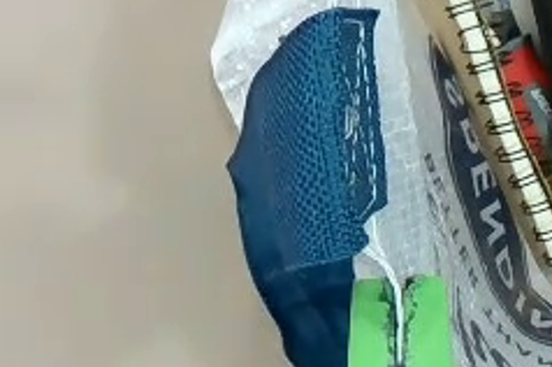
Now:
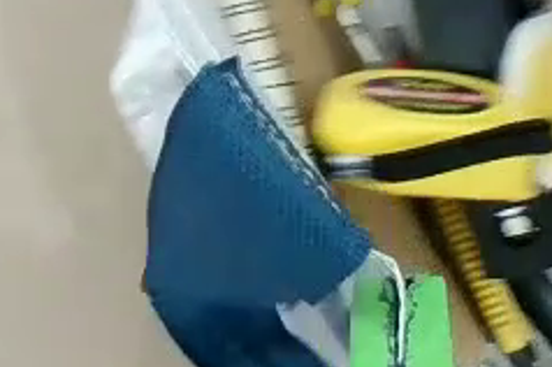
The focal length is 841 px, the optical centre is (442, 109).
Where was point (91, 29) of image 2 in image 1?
[177, 4]
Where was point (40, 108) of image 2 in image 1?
[123, 81]
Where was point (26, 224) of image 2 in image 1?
[104, 197]
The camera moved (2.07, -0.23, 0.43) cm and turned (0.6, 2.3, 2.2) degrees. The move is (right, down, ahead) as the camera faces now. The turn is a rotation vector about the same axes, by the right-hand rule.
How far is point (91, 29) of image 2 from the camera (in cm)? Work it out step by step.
Same point in image 1: (177, 4)
Lens distortion: too large to triangulate
Depth ≈ 32.8 cm
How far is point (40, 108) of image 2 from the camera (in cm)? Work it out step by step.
Same point in image 1: (123, 81)
Lens distortion: too large to triangulate
Depth ≈ 31.7 cm
